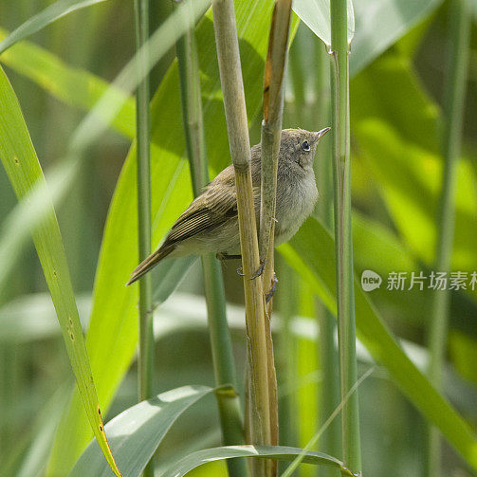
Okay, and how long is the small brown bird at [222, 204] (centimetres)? 12.8
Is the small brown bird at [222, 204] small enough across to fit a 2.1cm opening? Nope.
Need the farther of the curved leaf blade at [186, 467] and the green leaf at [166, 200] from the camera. green leaf
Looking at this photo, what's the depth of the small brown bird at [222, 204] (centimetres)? 55.7
